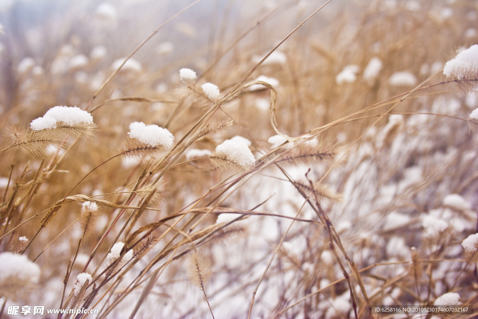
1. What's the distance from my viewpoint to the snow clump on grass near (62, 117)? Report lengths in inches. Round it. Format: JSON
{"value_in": 8}
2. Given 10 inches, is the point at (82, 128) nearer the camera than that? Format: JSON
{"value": true}
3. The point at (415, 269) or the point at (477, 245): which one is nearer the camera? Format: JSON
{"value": "point at (477, 245)"}
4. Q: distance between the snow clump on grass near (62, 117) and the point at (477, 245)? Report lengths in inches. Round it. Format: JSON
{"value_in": 13}
